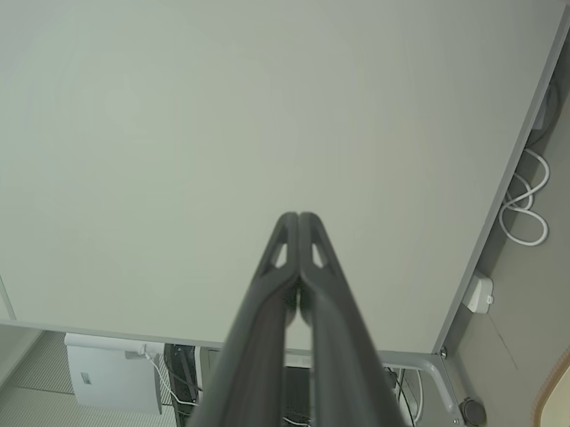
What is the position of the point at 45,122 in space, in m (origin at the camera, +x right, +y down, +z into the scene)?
(-0.469, -0.178, 0.680)

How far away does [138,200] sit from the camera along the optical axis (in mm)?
756

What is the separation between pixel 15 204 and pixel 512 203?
1.12 metres

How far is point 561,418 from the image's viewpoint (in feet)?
1.45

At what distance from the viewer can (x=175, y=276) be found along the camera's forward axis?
0.86 m

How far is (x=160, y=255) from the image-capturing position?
82.8 centimetres

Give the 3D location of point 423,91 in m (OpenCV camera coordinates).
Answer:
(0.253, -0.224, 0.611)

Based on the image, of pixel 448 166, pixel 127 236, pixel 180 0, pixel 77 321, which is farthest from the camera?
pixel 77 321

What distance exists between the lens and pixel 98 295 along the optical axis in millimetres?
903

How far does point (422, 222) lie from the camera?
748 mm

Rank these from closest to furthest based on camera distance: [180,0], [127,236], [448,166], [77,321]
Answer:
[180,0] < [448,166] < [127,236] < [77,321]

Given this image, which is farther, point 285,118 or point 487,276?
point 487,276

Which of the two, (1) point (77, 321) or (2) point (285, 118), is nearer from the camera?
(2) point (285, 118)

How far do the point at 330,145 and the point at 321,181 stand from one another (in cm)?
7.9

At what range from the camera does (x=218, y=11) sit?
56.7 centimetres

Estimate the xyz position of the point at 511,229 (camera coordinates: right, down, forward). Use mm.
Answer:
(520, 38, 761)

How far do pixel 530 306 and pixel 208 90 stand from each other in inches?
30.64

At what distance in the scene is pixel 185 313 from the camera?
3.013ft

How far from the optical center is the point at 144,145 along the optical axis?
69.4 cm

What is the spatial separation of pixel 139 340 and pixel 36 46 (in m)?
0.75

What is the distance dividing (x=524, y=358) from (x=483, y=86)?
1.841 feet

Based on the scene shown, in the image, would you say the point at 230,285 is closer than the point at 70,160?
No

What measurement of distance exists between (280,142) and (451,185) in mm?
366
